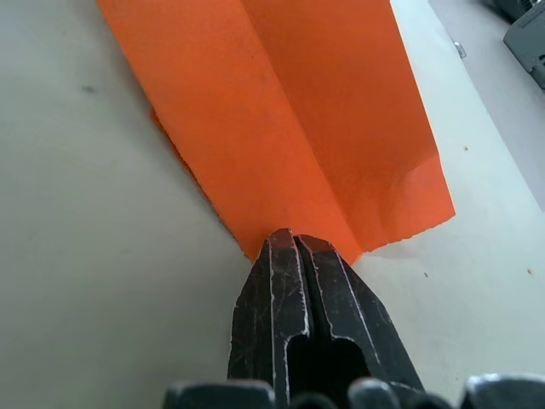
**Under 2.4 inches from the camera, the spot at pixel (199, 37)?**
No

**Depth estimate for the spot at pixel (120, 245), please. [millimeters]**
About 85 millimeters.

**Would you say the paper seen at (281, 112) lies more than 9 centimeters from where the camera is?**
Yes

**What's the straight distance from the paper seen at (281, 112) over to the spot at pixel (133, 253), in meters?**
It's about 0.070 meters.

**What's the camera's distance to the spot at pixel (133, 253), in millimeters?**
Depth: 86 millimeters.

